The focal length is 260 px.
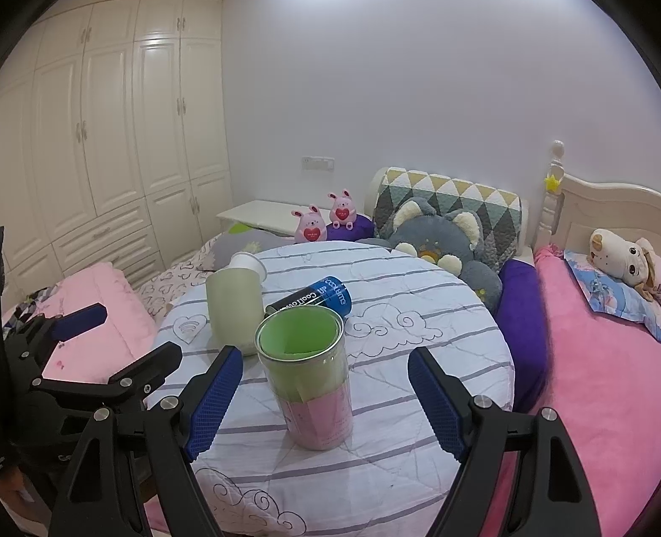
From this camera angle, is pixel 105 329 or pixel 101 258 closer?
pixel 105 329

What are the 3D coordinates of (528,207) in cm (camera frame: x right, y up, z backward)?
(88.8, 28.6, -89.8)

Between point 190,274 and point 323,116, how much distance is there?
46.21 inches

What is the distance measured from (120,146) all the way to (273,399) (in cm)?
184.6

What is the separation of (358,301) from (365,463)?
0.262m

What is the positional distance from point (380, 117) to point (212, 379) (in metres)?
1.358

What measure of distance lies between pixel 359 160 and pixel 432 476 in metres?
1.388

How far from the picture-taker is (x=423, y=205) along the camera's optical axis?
975 mm

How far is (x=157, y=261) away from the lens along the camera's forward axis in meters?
1.653

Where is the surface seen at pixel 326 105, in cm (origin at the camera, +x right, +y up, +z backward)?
(-2.0, 92.0, -126.4)

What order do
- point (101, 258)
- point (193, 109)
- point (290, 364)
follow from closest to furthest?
point (290, 364) → point (101, 258) → point (193, 109)

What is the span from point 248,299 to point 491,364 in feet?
1.087

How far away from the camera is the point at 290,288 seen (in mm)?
452

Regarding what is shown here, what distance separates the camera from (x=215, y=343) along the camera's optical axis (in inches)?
13.12

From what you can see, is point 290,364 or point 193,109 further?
point 193,109

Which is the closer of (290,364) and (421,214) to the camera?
(290,364)

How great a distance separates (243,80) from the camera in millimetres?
1469

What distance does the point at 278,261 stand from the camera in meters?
0.541

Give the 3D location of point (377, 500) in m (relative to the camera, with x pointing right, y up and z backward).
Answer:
(0.042, -0.200, -0.156)

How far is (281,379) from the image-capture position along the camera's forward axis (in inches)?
6.50

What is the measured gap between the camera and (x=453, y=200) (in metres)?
0.972

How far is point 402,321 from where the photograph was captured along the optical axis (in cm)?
37.0

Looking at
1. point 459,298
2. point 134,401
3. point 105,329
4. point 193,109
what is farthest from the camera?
point 193,109
